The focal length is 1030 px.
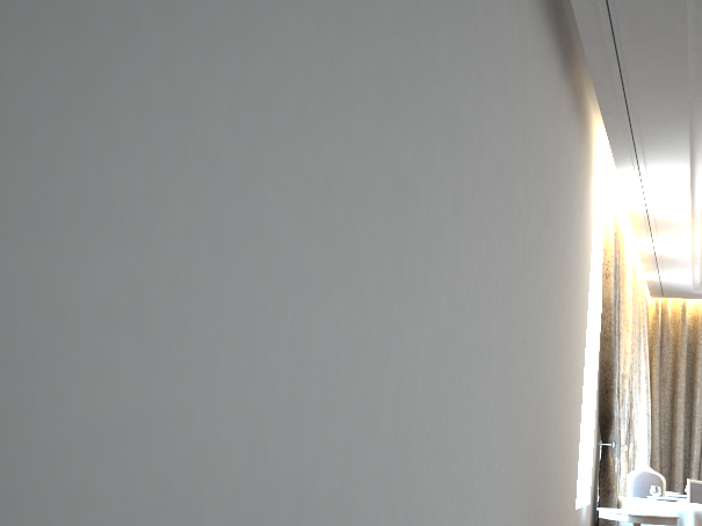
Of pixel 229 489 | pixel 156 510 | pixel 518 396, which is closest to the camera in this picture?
pixel 156 510

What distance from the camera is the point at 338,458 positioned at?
10.6 feet

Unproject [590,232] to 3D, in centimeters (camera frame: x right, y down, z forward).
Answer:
(232, -30, 1006)

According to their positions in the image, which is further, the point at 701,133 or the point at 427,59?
the point at 701,133

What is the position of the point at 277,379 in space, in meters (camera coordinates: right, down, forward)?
(-0.20, 0.31, 2.76)

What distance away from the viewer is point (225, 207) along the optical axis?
95.9 inches

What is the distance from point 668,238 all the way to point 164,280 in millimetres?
11514

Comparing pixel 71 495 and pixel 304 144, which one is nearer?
pixel 71 495

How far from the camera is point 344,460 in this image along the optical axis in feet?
10.8

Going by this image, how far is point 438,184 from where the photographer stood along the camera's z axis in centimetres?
434

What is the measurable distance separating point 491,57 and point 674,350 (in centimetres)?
1330

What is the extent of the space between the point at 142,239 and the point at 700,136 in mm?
7793

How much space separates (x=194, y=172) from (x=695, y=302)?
16.4 metres

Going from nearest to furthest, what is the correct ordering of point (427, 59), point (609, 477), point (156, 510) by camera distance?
point (156, 510), point (427, 59), point (609, 477)

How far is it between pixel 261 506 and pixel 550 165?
17.0 ft

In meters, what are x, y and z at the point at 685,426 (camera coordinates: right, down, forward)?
(5.61, 2.76, 17.16)

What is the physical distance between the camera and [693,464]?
16.8 m

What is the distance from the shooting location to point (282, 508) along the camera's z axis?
2.81 m

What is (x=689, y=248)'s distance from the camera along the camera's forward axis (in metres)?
13.3

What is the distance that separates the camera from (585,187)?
9.52m

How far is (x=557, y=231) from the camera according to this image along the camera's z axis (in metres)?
7.86

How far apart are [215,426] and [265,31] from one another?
100cm

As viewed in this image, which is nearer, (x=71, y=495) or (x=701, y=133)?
(x=71, y=495)
